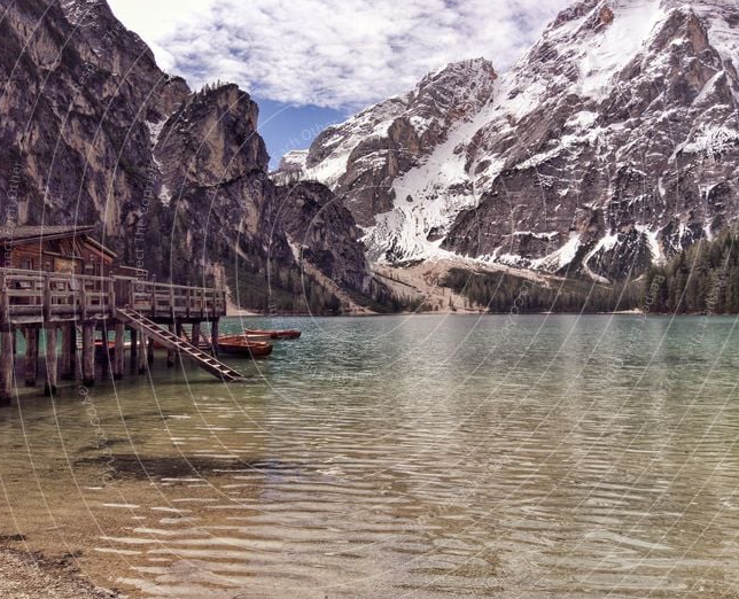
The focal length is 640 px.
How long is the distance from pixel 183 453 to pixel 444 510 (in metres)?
7.36

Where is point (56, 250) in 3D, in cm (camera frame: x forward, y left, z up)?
(3710, 1807, 281)

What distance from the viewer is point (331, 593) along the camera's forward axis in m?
8.06

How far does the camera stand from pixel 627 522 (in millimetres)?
11071

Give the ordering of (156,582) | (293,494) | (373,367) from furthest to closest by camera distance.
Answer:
(373,367), (293,494), (156,582)

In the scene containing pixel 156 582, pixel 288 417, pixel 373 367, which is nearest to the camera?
pixel 156 582

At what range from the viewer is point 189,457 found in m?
15.6

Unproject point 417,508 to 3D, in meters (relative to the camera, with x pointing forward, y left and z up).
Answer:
(11.80, -0.88, -3.85)

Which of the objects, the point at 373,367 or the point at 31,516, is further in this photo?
the point at 373,367

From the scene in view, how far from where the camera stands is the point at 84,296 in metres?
29.2

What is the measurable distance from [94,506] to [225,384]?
1980 centimetres

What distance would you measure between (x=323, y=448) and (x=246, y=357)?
103 ft

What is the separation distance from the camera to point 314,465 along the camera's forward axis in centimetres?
1511

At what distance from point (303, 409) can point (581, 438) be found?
402 inches

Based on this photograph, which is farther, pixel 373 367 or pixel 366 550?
pixel 373 367

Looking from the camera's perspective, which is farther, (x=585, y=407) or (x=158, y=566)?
(x=585, y=407)

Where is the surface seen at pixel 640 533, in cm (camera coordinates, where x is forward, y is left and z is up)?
(1052, -446, -384)

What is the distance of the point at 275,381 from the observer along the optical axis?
33.7 m

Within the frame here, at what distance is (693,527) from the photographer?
10.9 metres

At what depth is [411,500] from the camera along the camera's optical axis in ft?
40.4

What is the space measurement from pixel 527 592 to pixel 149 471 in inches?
357

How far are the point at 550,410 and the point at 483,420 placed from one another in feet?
13.1

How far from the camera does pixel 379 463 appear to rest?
612 inches
